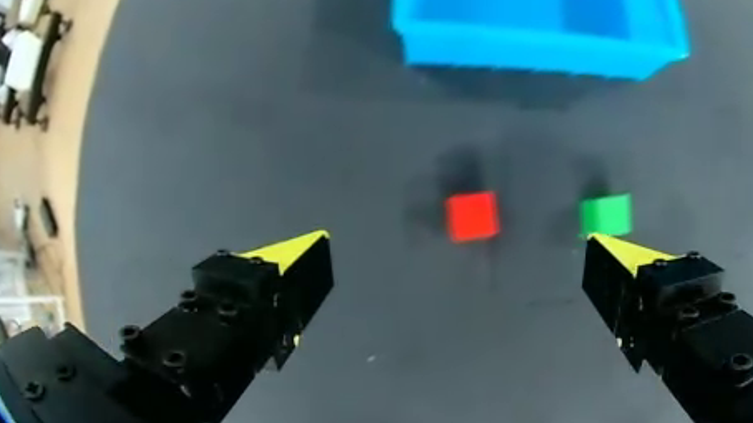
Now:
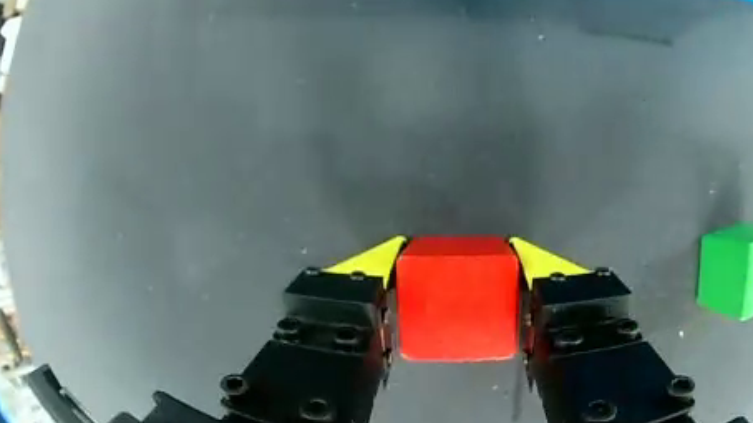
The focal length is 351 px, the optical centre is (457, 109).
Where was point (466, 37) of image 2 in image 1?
[467, 111]
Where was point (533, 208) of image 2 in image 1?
[495, 183]
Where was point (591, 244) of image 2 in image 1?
[521, 200]
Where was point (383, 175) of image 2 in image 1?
[433, 169]
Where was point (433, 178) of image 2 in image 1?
[453, 170]
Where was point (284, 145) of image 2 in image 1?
[386, 157]
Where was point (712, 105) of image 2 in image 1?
[587, 138]
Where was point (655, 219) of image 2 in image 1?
[553, 191]
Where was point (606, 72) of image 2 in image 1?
[528, 125]
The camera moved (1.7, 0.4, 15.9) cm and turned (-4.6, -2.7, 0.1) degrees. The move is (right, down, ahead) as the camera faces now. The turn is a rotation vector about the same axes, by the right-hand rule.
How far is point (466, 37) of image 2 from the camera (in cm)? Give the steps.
Same point in image 1: (467, 111)
Lens distortion: small
With the camera's turn undone = (467, 111) rotated by (4.6, 2.7, -0.1) degrees = (484, 83)
Parallax in y = 83 - 37 = 46 px
Pixels from centre = 83 - 109 = -26 px
Depth = (focal length · move down - pixels from centre · move ahead) / parallax = (351 · 0.4 - (-26) · 15.9) / 46 = (140.4 - (-413.4)) / 46 = 553.8 / 46 = 12.0 cm
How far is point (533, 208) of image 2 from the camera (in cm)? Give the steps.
Same point in image 1: (495, 183)
Lens distortion: small
With the camera's turn undone = (495, 183) rotated by (4.6, 2.7, -0.1) degrees = (511, 154)
Parallax in y = 154 - 208 = -54 px
Pixels from centre = 154 - 109 = 45 px
Depth = (focal length · move down - pixels from centre · move ahead) / parallax = (351 · 0.4 - 45 · 15.9) / (-54) = (140.4 - 715.5) / (-54) = -575.1 / (-54) = 10.7 cm
